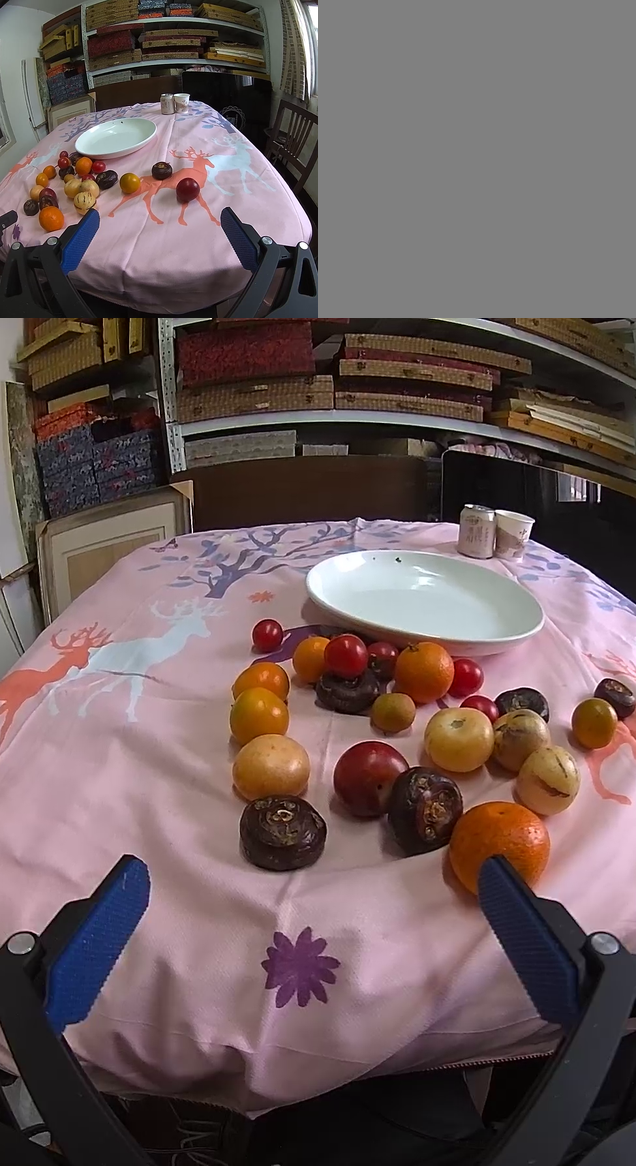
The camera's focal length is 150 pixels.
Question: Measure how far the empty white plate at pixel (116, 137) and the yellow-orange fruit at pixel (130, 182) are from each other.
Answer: 264 millimeters

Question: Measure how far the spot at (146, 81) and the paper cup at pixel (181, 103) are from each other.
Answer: 868 millimeters

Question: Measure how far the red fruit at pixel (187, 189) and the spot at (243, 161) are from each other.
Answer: 172 millimeters

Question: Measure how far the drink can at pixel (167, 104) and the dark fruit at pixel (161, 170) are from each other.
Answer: 442 millimeters

